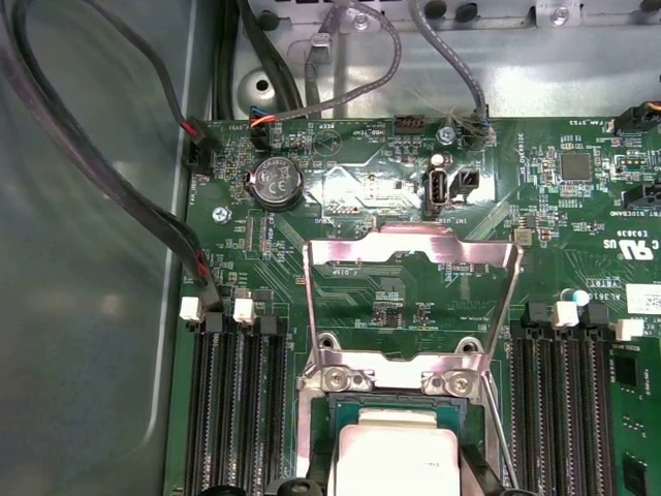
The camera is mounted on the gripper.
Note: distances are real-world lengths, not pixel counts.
The distance of the spot at pixel (x=622, y=151) from the spot at pixel (x=246, y=88) is about 17.0 cm.
The distance of the spot at pixel (x=583, y=227) from the spot at pixel (x=30, y=87) is about 18.3 cm.
The distance of the spot at pixel (x=588, y=66) from the spot at pixel (x=314, y=21) is about 13.2 cm.
In this image, the spot at pixel (x=314, y=21) is behind the spot at pixel (x=30, y=87) by roughly 11.9 cm.
Measured from the camera, the farther of the spot at pixel (x=622, y=151) and the spot at pixel (x=246, y=88) is the spot at pixel (x=246, y=88).
